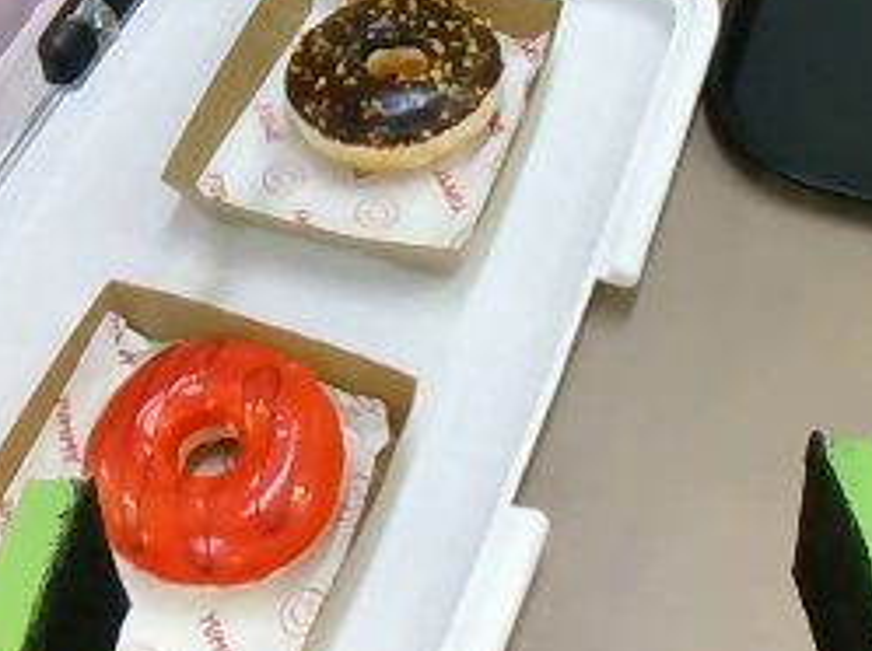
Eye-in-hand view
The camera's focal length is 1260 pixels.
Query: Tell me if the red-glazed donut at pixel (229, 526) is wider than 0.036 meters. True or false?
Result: True.
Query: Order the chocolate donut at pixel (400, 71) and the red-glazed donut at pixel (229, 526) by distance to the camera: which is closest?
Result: The red-glazed donut.
